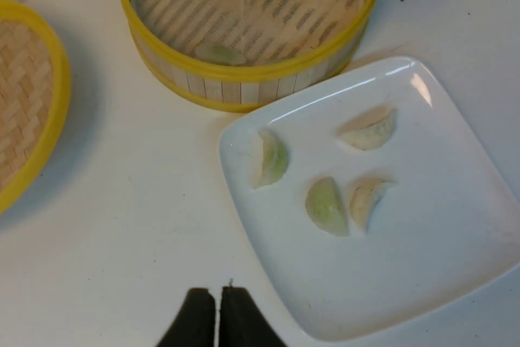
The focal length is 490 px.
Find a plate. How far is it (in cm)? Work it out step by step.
Pixel: (357, 283)
Edges: (317, 84), (428, 312)
Size in pixels = √((428 − 317)² + (312 − 84)²) = 254 px
Real size ≈ 23.6 cm
Distance from the camera = focal length × real size / size in pixels = 490 × 23.6 / 254 = 45.5 cm
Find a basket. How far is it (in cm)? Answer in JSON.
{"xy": [229, 88], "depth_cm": 47.0}
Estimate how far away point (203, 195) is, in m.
0.484
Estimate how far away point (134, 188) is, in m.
0.491
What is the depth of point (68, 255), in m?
0.474
